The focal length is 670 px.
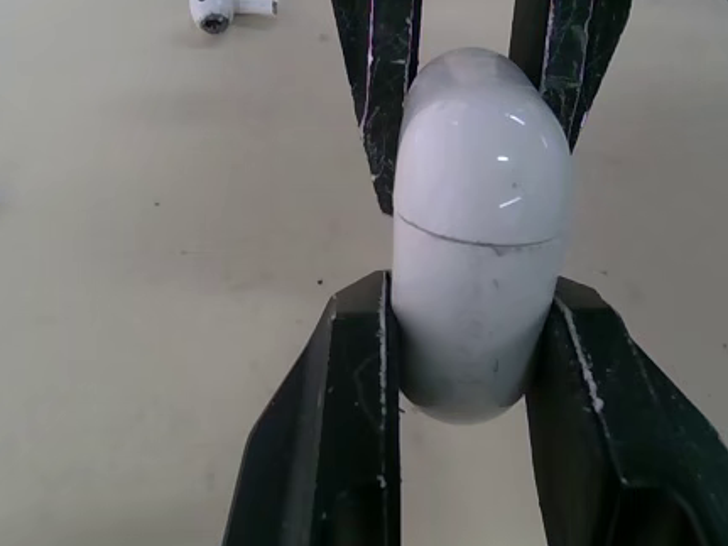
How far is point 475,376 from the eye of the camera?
7.7 centimetres

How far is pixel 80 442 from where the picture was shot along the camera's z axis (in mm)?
143

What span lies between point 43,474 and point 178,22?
0.519ft

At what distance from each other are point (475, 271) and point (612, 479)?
0.97 inches

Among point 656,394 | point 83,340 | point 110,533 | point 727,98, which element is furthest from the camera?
point 727,98

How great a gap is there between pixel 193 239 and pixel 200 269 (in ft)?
0.033

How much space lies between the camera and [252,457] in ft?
0.218

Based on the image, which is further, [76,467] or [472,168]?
[76,467]

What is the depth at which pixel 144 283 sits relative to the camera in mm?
167

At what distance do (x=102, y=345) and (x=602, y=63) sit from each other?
123 mm

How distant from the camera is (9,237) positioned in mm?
178

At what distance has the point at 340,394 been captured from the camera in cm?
6.7

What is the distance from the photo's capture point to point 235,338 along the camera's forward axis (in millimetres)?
156

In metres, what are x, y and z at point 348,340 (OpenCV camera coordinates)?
(-0.002, 0.007, 0.072)

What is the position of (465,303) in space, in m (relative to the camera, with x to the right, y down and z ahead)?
(0.011, 0.003, 0.073)

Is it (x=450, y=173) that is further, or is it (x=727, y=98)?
(x=727, y=98)

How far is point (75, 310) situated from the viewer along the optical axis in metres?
0.163

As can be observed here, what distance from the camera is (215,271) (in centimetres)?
16.8

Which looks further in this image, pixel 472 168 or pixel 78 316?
pixel 78 316

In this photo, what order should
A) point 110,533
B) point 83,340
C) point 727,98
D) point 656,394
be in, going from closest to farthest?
point 656,394
point 110,533
point 83,340
point 727,98

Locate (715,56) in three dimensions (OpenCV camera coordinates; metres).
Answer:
(0.121, -0.074, 0.217)

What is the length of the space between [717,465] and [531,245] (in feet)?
0.092

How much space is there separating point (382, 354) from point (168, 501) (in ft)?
0.276
